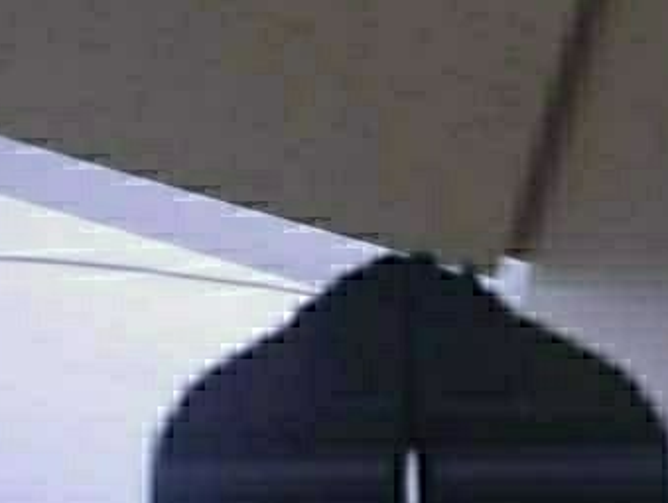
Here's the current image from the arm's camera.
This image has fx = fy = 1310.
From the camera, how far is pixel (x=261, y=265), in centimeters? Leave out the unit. 100.3
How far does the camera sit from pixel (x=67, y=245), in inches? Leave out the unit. 41.0
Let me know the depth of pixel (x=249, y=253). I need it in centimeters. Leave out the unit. 100.1
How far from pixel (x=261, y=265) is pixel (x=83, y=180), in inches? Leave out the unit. 6.0
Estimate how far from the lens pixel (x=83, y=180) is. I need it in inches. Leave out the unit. 40.2
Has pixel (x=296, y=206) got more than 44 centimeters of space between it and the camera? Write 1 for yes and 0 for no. 1
